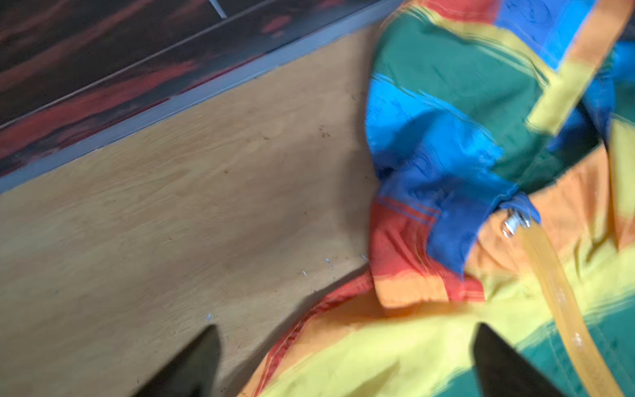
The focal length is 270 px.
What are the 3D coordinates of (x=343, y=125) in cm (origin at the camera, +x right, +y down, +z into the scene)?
(2.5, -6.5, 25.2)

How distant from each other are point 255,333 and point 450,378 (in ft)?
0.47

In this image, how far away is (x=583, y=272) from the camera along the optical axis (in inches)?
6.65

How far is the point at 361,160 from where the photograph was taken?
23.9 centimetres

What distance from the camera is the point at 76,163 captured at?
0.32m

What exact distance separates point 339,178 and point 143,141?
0.720ft

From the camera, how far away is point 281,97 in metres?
0.28

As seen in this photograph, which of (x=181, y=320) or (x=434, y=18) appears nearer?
(x=434, y=18)

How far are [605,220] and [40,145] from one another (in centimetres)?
51.4

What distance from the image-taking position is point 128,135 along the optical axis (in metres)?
0.31

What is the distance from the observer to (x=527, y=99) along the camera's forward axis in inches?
7.36

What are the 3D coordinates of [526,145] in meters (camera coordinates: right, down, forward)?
(0.156, -0.037, 0.190)

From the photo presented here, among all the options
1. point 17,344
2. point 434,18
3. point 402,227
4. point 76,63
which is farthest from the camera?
point 17,344

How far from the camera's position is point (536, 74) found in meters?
0.18

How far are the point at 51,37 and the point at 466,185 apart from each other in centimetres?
32.2

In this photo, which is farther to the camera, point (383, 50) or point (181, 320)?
point (181, 320)

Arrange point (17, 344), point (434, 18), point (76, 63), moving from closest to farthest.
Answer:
point (434, 18) → point (76, 63) → point (17, 344)

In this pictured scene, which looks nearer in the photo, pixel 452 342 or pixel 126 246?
pixel 452 342

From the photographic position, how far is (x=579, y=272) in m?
0.17

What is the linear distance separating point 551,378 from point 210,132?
13.01 inches

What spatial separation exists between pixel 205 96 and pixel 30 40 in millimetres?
128

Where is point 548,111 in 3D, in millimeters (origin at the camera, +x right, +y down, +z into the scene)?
(172, -61, 187)

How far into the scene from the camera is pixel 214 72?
294 millimetres
